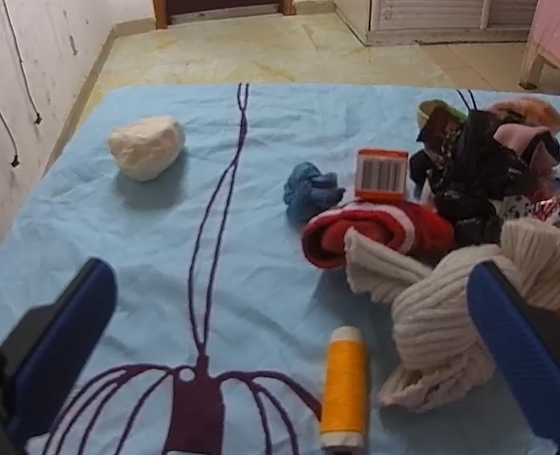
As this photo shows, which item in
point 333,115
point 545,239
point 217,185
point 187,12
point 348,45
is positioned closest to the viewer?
point 545,239

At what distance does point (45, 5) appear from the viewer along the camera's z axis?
51.36 inches

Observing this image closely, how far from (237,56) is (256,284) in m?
2.042

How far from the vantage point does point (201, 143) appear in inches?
12.23

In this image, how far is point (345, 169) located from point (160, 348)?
17.0 centimetres

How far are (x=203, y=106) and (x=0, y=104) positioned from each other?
1.049m

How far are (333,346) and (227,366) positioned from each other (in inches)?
1.98

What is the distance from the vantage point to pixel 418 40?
6.870ft

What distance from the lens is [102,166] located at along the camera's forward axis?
0.964 feet

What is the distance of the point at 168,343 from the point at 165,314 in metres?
0.017

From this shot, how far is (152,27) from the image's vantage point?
7.818ft

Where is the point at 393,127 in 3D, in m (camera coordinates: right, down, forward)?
(0.090, -0.077, 0.319)

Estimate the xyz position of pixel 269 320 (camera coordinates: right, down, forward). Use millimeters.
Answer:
(-5, 47, 210)

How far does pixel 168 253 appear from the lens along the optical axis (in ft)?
0.786

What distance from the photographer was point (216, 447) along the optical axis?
0.540 feet

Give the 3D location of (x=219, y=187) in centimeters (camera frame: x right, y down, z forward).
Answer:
(-4.0, -2.6, 27.9)

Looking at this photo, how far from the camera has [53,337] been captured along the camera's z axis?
0.079 meters

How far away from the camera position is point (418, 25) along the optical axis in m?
2.048

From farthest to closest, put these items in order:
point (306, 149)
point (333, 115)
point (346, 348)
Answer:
1. point (333, 115)
2. point (306, 149)
3. point (346, 348)

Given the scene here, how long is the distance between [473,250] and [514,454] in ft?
0.329

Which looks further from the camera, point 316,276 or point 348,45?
point 348,45

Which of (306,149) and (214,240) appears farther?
(306,149)

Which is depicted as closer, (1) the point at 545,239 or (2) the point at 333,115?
(1) the point at 545,239
